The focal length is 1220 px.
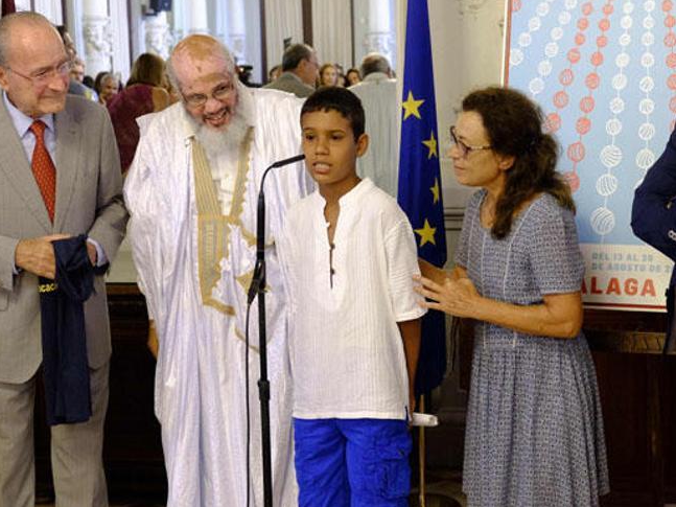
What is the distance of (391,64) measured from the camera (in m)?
14.9

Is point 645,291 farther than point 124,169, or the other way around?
point 124,169

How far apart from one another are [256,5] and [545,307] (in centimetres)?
1367

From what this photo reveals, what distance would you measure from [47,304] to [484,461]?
1388 mm

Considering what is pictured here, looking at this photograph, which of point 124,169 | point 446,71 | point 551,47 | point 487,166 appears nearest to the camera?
point 487,166

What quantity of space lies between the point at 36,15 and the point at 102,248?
70 cm

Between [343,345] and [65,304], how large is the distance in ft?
3.12

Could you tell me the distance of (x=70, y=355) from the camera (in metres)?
3.64

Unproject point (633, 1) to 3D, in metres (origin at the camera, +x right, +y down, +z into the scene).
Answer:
(0.89, -0.76, 3.66)

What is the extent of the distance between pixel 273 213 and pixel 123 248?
2.12m

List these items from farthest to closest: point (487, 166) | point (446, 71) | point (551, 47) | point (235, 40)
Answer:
1. point (235, 40)
2. point (446, 71)
3. point (551, 47)
4. point (487, 166)

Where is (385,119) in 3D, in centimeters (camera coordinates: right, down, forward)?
(24, -67, 616)

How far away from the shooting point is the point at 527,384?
310 centimetres

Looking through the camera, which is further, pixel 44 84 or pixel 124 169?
pixel 124 169

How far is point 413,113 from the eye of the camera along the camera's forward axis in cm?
431

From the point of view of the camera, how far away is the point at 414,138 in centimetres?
429

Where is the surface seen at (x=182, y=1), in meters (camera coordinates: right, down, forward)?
(-2.17, -3.52, 17.16)

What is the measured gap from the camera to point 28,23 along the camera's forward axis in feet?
11.5

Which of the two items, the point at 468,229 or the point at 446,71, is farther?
the point at 446,71

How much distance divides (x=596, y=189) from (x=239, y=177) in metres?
1.07

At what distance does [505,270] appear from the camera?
3.10 meters

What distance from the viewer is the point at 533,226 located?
10.00 ft

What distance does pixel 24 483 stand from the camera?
379cm
